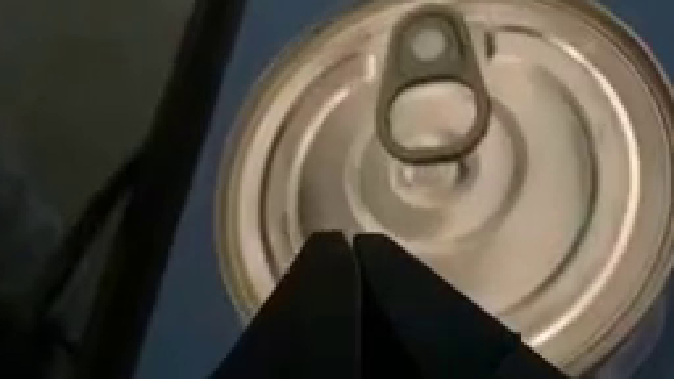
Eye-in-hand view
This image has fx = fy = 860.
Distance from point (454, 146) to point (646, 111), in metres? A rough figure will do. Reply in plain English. From point (646, 111) to point (454, 146) it is 0.03 meters.
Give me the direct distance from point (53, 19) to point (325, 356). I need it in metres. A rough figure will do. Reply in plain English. As the crow flies, point (53, 19) to point (325, 356) is 1.53 meters.
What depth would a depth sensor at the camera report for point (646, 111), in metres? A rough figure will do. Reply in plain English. The depth of point (646, 111) is 0.14 meters.
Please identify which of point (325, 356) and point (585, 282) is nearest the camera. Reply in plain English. From the camera's viewpoint, the closer of point (325, 356) and point (585, 282) is point (325, 356).
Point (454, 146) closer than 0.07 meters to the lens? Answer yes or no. No.
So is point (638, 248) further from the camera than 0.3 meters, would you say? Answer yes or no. No.
